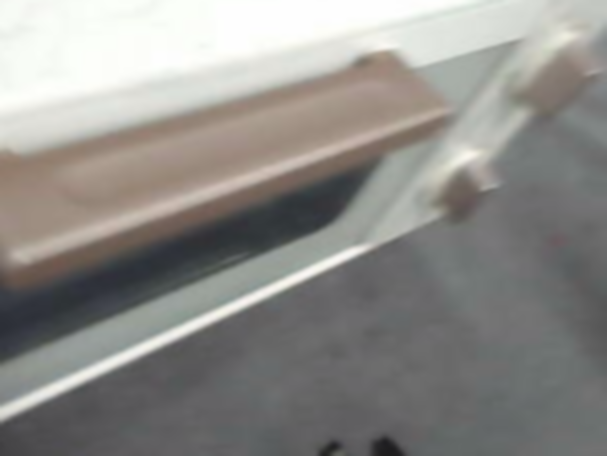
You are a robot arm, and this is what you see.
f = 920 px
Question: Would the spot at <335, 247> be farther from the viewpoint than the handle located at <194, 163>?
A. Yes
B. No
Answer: A

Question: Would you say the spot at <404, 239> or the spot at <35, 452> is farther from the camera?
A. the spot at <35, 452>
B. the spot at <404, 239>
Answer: B

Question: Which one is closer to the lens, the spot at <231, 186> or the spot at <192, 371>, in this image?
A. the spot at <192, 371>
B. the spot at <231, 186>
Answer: B

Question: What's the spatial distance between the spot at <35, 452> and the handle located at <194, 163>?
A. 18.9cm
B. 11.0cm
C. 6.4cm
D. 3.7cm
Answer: A

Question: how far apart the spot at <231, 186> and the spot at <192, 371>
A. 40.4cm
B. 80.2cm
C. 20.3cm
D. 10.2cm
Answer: C

